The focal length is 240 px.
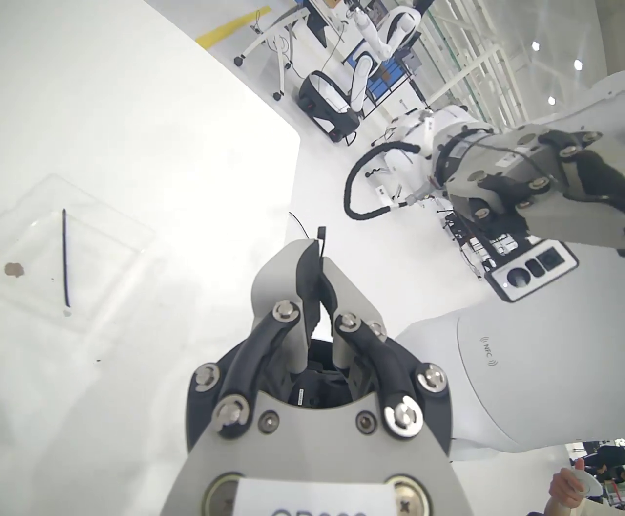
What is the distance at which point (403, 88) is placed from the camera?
450.3 cm

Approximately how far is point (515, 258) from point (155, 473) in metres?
0.35

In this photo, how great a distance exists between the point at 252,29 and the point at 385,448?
3.66 metres

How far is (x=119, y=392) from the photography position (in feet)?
0.59

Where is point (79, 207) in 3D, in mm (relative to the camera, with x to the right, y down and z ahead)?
(-234, -49, 214)

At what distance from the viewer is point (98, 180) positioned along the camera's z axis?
23.6cm

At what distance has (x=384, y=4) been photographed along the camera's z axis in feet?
13.77

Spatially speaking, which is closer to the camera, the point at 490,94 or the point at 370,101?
the point at 370,101

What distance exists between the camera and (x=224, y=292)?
0.940 feet

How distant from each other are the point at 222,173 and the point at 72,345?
28.9 centimetres

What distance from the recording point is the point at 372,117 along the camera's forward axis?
440.9 cm

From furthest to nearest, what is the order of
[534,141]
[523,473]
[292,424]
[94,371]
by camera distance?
[523,473]
[94,371]
[534,141]
[292,424]

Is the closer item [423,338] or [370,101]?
[423,338]

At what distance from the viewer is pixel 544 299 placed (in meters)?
0.27

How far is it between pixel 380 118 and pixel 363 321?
5.62 m

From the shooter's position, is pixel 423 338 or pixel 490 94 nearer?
pixel 423 338

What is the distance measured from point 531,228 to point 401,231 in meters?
2.99

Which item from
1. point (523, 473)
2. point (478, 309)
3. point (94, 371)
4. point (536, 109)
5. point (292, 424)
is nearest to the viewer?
point (292, 424)

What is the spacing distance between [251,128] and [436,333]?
20.87 inches

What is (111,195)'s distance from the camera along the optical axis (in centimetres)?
24.0

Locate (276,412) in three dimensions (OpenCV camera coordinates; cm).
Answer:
(-1.1, 4.2, 6.2)

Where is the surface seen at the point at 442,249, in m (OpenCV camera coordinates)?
(1.975, -0.130, 3.709)

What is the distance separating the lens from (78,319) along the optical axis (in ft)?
0.59
